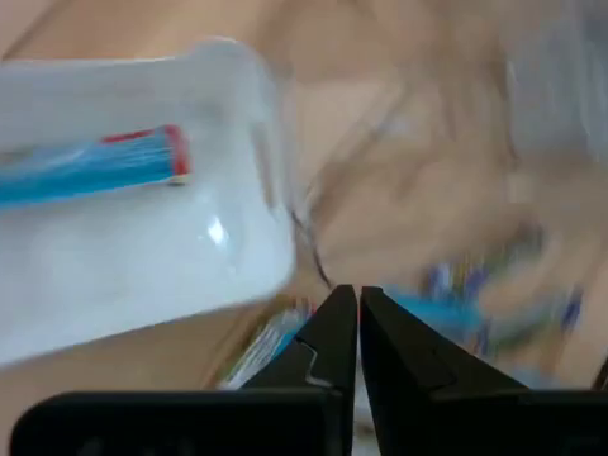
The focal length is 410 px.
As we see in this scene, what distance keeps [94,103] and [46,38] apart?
1.91 inches

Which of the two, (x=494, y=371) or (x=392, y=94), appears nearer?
(x=494, y=371)

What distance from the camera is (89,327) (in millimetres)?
266

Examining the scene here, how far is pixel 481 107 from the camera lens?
372 mm

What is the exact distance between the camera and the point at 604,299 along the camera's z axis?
0.43 metres

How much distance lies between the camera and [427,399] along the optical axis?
0.06 meters

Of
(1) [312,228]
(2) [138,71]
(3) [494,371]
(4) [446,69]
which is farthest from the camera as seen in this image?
(4) [446,69]

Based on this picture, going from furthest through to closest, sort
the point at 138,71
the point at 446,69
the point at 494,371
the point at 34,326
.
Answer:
the point at 446,69
the point at 34,326
the point at 138,71
the point at 494,371

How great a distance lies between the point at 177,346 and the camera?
286 mm

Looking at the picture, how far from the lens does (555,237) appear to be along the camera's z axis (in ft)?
1.33

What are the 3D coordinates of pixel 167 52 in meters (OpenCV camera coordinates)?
(-0.092, -0.119, 0.281)

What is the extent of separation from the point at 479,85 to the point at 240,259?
0.27 m

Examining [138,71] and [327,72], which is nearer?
[138,71]

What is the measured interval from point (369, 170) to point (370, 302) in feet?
0.82

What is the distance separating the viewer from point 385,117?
0.34 metres

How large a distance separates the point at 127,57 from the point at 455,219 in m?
0.29

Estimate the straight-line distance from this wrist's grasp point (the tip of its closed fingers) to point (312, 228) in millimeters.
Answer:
210

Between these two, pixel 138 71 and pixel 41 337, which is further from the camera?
pixel 41 337

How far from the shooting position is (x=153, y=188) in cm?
27.6

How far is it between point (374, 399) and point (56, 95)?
9.89 inches

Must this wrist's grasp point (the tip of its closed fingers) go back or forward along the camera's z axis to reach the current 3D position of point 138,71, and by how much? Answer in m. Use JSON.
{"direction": "forward", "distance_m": 0.125}

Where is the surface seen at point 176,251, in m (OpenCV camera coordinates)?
(-0.086, 0.016, 0.283)

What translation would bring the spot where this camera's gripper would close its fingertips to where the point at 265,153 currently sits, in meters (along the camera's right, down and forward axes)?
(-0.037, -0.064, 0.136)

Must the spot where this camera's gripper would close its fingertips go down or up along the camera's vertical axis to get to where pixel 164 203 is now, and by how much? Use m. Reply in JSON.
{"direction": "up", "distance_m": 0.037}

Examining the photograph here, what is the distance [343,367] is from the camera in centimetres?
6.4

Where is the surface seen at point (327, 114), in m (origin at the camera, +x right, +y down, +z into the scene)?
(0.019, -0.088, 0.321)

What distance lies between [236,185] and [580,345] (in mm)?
399
